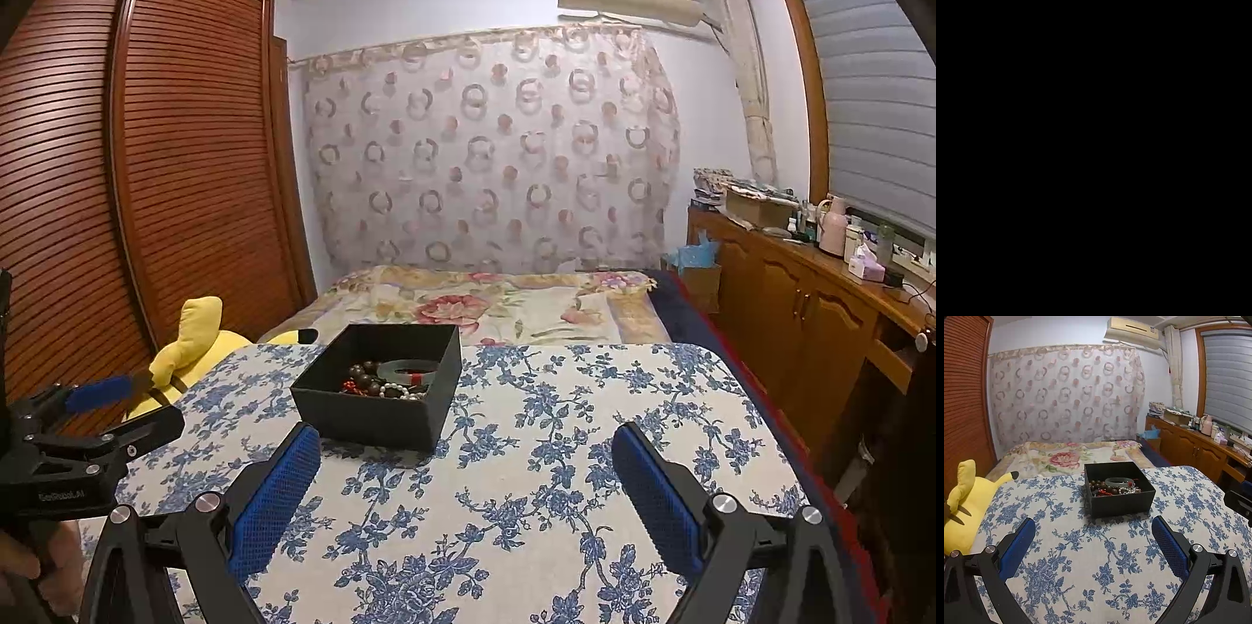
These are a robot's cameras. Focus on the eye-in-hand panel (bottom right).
Which one is deeper in the image, the flowered bed near column 1070, row 455 or the surface at column 1132, row 434?
Probably the surface at column 1132, row 434.
How far is it from the black open box near column 1121, row 504 over to the flowered bed near column 1070, row 455?
About 101.8 centimeters apart.
Relative to the camera, is the surface at column 970, row 460 farther off than the blue-flowered tablecloth near column 1094, row 565? Write 1 for yes and 0 for no.
1
What's the depth to the cluttered wooden cabinet near column 1200, row 444?
I'd estimate 124.8 centimeters.
